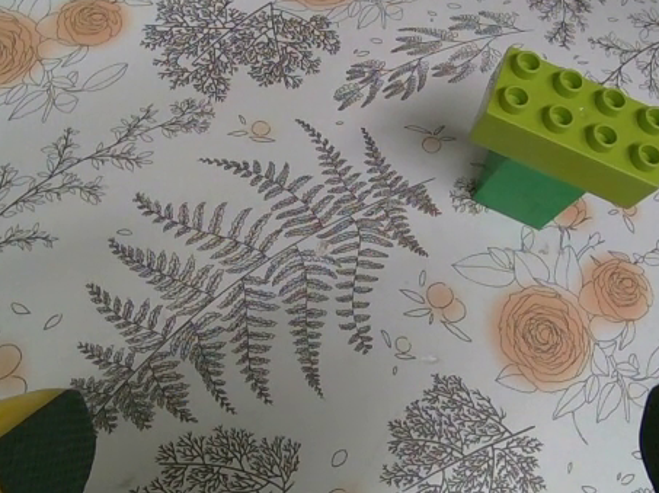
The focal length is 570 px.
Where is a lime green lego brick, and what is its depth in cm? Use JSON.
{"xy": [570, 128], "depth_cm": 19.0}
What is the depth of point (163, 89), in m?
0.237
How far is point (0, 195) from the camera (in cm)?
20.9
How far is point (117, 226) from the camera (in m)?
0.212
